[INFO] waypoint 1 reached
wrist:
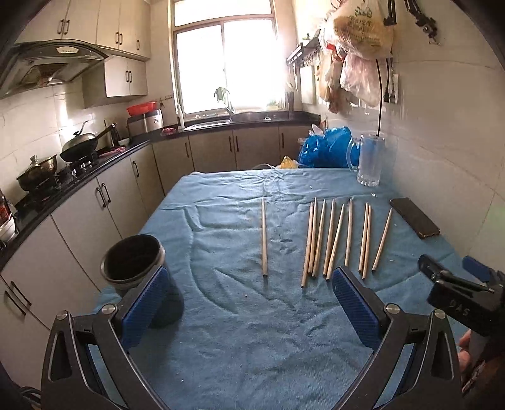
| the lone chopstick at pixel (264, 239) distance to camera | 0.341 metres |
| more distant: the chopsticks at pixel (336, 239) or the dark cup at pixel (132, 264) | the chopsticks |
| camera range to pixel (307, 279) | 0.263 metres |
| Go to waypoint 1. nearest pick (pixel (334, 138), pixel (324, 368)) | pixel (324, 368) |
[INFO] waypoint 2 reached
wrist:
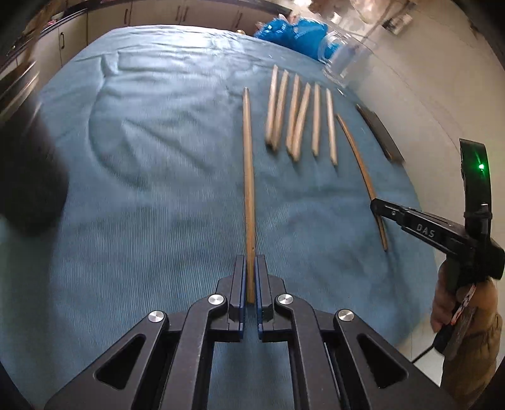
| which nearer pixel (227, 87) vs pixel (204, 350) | pixel (204, 350) |
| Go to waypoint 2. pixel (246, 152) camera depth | 0.170 metres |
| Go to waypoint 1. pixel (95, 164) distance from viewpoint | 0.901 metres |
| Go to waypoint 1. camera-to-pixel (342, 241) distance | 0.325 metres |
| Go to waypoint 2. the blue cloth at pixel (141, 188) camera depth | 0.122 metres |
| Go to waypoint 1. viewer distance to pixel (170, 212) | 0.448 metres |
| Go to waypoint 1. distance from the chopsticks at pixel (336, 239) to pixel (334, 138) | 0.584 metres |
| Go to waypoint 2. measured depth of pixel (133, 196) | 0.118 metres |
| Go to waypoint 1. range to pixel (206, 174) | 0.643 metres |
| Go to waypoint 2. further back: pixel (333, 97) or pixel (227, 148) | pixel (333, 97) |
